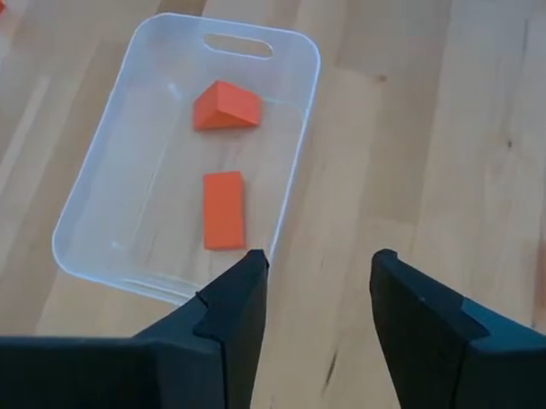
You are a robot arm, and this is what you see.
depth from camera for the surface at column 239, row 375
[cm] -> Approx. 7.3 centimetres
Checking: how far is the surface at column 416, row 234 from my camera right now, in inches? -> Approx. 11.6 inches
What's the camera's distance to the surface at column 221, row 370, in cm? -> Approx. 6.1 centimetres
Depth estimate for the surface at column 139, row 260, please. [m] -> Approx. 0.307 metres
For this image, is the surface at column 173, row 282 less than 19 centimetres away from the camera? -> Nope
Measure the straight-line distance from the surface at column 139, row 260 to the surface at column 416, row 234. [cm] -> Approx. 22.9 centimetres
